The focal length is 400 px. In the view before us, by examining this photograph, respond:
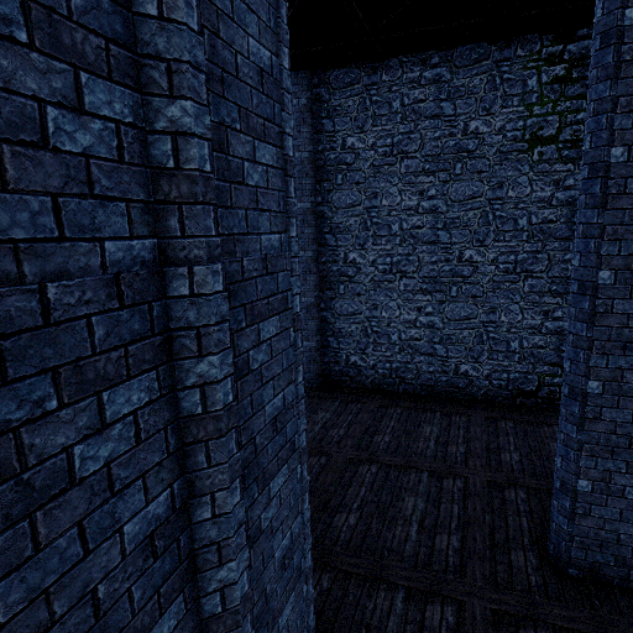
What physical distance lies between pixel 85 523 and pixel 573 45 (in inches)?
506

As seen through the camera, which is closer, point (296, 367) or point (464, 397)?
point (296, 367)

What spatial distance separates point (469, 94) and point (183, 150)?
10.6m

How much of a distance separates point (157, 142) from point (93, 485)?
179 cm

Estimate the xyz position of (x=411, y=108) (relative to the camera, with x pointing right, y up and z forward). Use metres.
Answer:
(2.70, 5.89, 10.87)

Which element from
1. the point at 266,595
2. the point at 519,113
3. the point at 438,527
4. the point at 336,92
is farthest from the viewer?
the point at 336,92

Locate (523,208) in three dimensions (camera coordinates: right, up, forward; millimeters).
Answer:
(5653, 2947, 10312)

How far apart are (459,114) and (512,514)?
977cm

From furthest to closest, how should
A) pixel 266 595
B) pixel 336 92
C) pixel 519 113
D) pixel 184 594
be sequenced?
1. pixel 336 92
2. pixel 519 113
3. pixel 266 595
4. pixel 184 594

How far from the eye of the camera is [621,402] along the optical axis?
5.07 metres

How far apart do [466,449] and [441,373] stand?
3174 millimetres

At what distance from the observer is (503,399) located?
11588 mm

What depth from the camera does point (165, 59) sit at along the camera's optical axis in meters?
2.15

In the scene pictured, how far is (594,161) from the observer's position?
15.5 feet

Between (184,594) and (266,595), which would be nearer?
(184,594)

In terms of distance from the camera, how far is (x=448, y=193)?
1097 centimetres

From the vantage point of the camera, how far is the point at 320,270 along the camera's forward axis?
1295 centimetres

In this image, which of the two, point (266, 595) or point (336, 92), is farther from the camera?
point (336, 92)

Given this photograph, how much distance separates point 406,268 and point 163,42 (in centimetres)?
1038

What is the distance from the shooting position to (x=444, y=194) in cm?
1101

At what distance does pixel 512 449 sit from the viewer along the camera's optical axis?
9.16 meters

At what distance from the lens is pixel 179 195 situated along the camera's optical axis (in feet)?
7.55

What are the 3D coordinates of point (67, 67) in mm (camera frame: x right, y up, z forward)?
(-1072, 1083, 1774)
